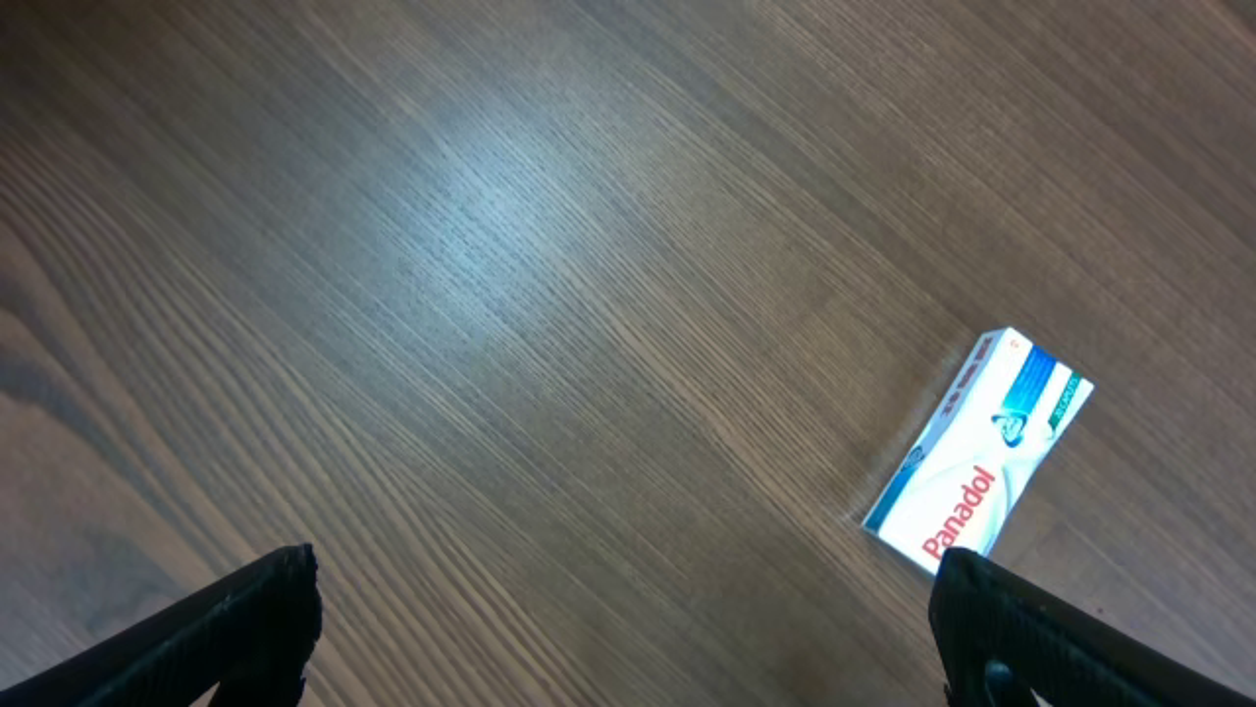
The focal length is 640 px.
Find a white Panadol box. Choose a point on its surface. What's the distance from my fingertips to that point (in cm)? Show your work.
Where the fingertips would meet: at (621, 579), depth ≈ 9.5 cm
White Panadol box: at (1017, 393), depth ≈ 30.0 cm
Ahead = object depth − fingertip depth = 30.0 − 9.5 = 20.5 cm
Right of the fingertips ≈ 18.5 cm
Down from the fingertips ≈ -1.5 cm
Straight-line distance = √(ahead² + right² + down²) = √(20.5² + 18.5² + (-1.5)²) = 27.7 cm
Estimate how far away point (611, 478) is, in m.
0.313
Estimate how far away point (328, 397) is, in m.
0.311
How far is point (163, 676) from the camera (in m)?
0.065
